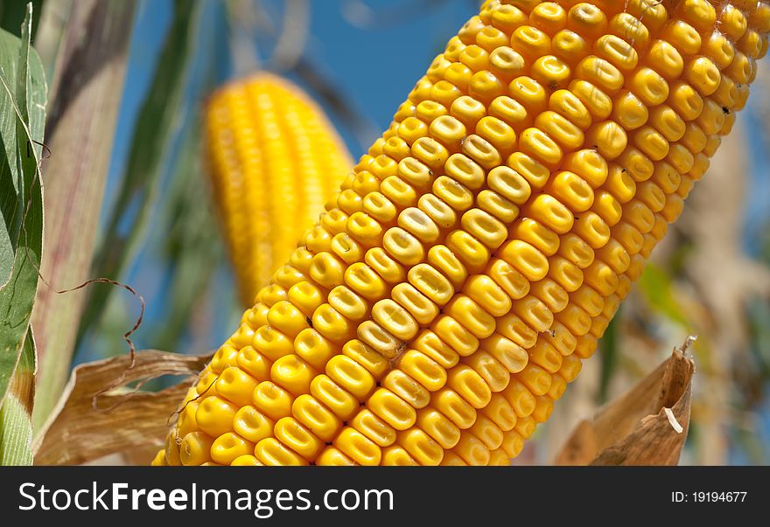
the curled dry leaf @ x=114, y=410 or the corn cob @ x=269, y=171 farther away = corn cob
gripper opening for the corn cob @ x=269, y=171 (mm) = 44
